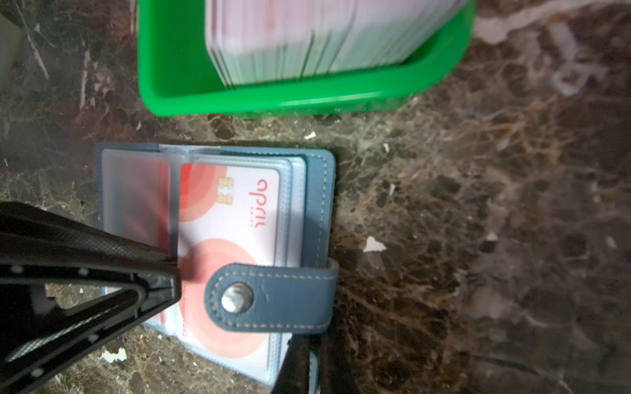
Q: Are my fingertips within 5.3 cm of the green tray at pixel (180, 84)?
A) Yes B) No
A: B
